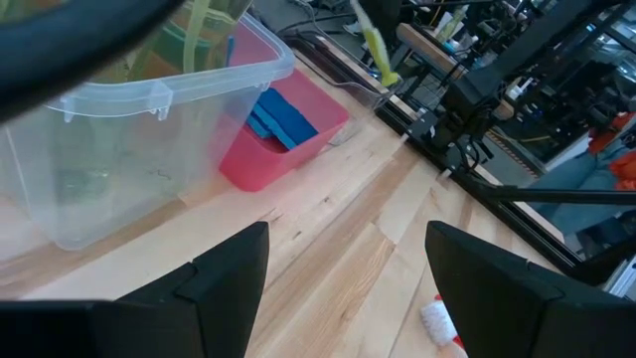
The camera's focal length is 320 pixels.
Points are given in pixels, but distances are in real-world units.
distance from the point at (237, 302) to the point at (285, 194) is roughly 12in
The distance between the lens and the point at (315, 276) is 12in.
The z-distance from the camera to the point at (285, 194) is 15in.
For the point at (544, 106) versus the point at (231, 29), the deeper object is the point at (544, 106).
